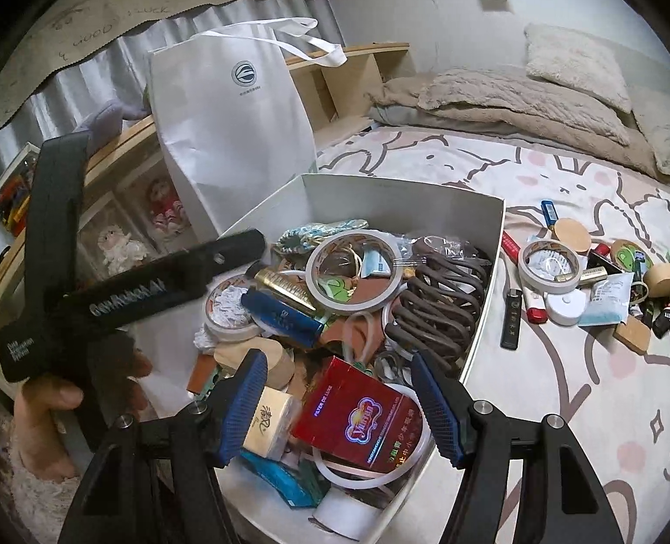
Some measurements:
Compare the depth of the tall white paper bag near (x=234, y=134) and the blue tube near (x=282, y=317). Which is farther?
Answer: the tall white paper bag
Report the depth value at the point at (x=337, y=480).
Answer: 0.123m
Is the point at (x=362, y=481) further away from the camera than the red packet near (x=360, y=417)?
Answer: nope
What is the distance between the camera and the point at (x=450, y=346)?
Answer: 0.160m
